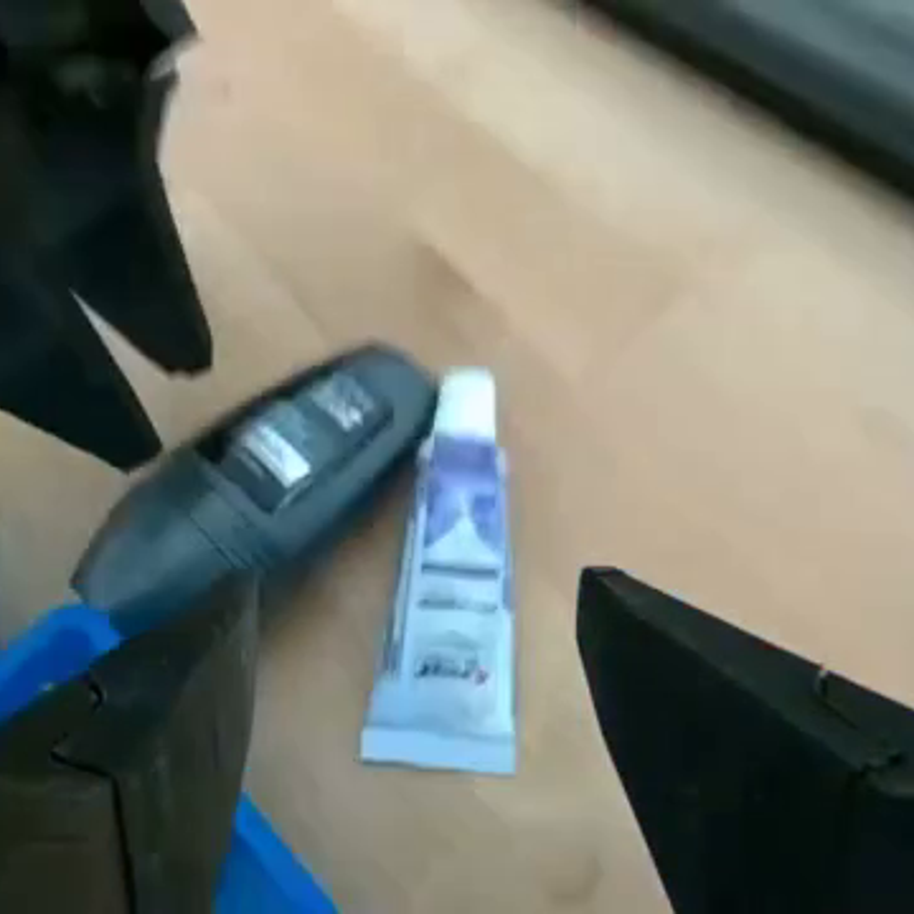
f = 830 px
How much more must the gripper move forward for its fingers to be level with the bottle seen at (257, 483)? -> 3.5 inches
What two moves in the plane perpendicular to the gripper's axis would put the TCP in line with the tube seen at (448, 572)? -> right 0.7 inches; down 1.6 inches
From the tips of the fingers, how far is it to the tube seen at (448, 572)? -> 3.8 inches
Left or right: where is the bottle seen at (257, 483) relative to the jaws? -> left
